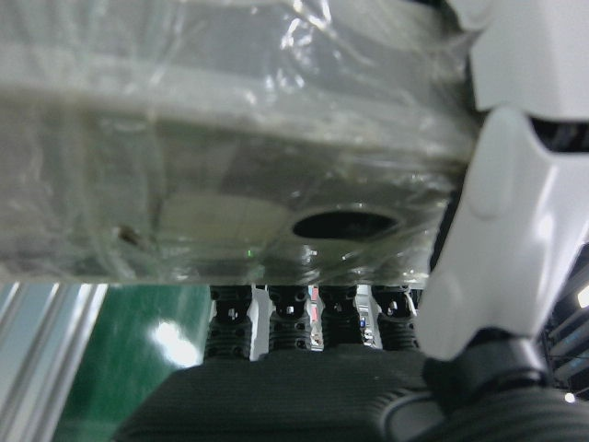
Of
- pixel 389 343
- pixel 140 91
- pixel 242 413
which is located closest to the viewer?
pixel 140 91

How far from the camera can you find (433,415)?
0.099 m

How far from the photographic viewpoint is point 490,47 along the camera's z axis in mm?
86

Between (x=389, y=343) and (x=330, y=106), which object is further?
(x=389, y=343)

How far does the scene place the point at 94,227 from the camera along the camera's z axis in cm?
11.7

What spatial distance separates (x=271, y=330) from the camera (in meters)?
0.194

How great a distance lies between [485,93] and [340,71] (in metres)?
0.030

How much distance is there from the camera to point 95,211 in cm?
10.9

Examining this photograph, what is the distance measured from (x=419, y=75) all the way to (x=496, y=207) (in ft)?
0.113

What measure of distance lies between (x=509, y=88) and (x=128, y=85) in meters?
0.073

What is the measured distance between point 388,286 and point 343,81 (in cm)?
12.3

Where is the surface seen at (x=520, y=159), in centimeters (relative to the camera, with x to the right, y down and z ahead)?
(4.3, -1.2, 8.1)

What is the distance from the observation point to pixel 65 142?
0.087 metres

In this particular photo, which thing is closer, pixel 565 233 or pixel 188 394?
pixel 565 233

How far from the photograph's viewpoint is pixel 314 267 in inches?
6.21

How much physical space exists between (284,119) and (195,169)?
2.4 cm

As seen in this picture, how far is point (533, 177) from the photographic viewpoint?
0.265 ft

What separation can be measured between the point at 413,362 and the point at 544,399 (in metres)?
0.043

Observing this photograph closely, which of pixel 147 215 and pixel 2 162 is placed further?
pixel 147 215

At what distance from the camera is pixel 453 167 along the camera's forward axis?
0.323ft

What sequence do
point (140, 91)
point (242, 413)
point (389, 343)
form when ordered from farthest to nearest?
point (389, 343), point (242, 413), point (140, 91)

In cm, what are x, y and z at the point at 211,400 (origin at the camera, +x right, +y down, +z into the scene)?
(-2.1, 4.4, 10.8)

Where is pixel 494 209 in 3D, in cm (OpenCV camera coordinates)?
(4.0, -0.3, 8.5)
